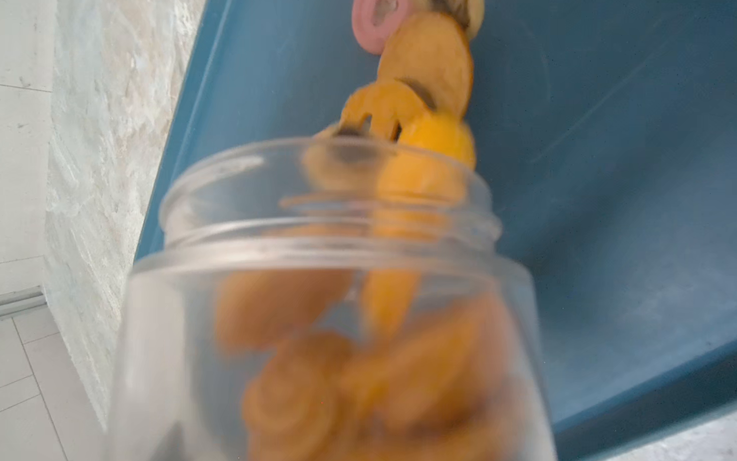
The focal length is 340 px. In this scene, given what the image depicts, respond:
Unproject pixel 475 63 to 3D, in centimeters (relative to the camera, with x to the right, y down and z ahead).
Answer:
(3.7, -5.6, 12.6)

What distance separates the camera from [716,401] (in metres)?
0.112

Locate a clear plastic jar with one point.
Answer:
[329, 339]

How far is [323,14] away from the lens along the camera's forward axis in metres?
0.150

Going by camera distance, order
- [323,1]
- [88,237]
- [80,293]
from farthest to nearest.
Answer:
[80,293] → [88,237] → [323,1]

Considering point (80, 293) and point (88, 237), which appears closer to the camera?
point (88, 237)

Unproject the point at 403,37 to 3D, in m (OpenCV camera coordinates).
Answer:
(0.011, -0.060, 0.116)

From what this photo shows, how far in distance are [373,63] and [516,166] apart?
69 millimetres

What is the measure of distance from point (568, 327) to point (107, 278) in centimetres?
42.1

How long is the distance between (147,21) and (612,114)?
0.275m

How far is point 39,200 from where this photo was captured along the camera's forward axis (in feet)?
1.364

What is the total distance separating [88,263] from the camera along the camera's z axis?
363mm

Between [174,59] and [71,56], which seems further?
[71,56]

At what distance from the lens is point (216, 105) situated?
198 mm

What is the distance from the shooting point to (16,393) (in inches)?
17.54

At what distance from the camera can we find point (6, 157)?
1.348 ft

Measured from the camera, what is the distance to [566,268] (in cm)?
12.5
